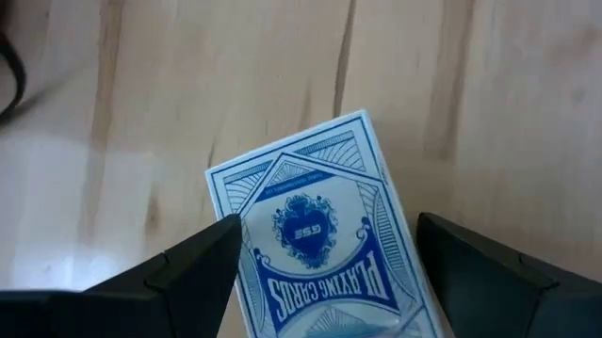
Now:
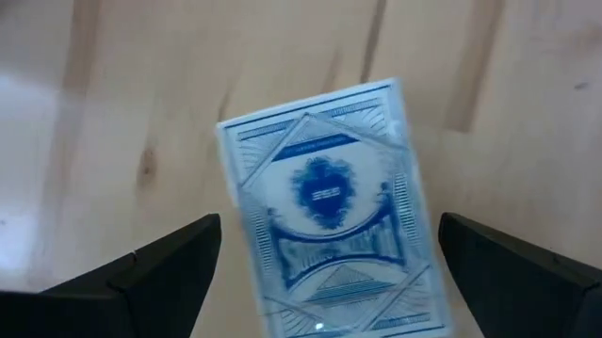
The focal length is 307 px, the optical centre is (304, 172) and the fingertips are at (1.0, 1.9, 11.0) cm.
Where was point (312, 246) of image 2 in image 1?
[298, 286]
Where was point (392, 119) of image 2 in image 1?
[366, 150]
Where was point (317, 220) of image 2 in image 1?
[301, 259]
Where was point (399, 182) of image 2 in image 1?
[381, 215]
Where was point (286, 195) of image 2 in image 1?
[270, 235]
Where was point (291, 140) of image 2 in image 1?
[271, 180]
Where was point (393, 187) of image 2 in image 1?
[375, 221]
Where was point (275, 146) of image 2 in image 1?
[257, 187]
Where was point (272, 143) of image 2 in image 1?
[254, 185]
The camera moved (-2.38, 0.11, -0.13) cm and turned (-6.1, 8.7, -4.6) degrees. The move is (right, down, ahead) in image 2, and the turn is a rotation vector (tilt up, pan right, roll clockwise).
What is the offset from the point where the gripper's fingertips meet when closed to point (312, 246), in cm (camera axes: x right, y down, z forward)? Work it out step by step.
In image 1: (298, 286)
Lens distortion: small
With the camera's turn undone = (298, 286) rotated by (6.1, -8.7, 4.6) degrees = (244, 249)
Parallax in x = 244 - 312 = -68 px
Pixels from centre = 244 - 304 = -60 px
Depth = (focal length · move right - pixels from centre · move ahead) / parallax = (307 · (-2.38) - (-60) · (-0.13)) / (-68) = (-730.66 - 7.8) / (-68) = -738.46 / (-68) = 10.9 cm
Right of the camera = (x - centre x) · depth / focal length = (312 - 304) · 10.9 / 307 = 0.3 cm
Down from the camera = (y - centre y) · depth / focal length = (246 - 172) · 10.9 / 307 = 2.6 cm
Offset = (right, down, depth) - fingertips = (0.3, 2.6, 10.9) - (1.0, 1.9, 11.0) = (-0.7, 0.7, -0.1) cm
Between the fingers? yes
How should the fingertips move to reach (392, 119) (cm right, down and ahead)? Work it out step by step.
In image 1: (366, 150)
Lens distortion: small
With the camera's turn undone = (366, 150) rotated by (6.1, -8.7, 4.6) degrees = (322, 121)
Parallax in x = 322 - 392 = -70 px
Pixels from centre = 322 - 304 = 18 px
Depth = (focal length · move right - pixels from centre · move ahead) / parallax = (307 · (-2.38) - 18 · (-0.13)) / (-70) = (-730.66 - (-2.34)) / (-70) = -728.32 / (-70) = 10.4 cm
Right of the camera = (x - centre x) · depth / focal length = (392 - 304) · 10.4 / 307 = 3.0 cm
Down from the camera = (y - centre y) · depth / focal length = (119 - 172) · 10.4 / 307 = -1.8 cm
Offset = (right, down, depth) - fingertips = (3.0, -1.8, 10.4) - (1.0, 1.9, 11.0) = (2.0, -3.7, -0.6) cm
Between the fingers? no
